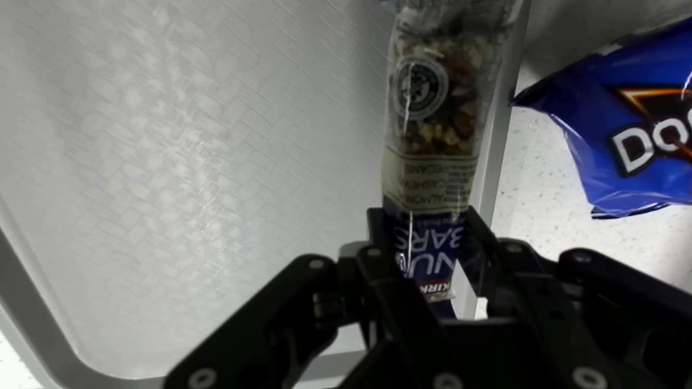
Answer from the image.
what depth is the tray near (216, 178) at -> Approximately 22.3 centimeters
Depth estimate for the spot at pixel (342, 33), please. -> Approximately 19.3 centimeters
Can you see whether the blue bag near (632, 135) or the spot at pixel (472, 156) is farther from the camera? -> The blue bag near (632, 135)
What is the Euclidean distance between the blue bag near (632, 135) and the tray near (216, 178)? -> Approximately 21.6 centimeters
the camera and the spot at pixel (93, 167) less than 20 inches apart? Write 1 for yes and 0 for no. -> 1
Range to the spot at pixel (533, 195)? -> Approximately 26.0 centimeters
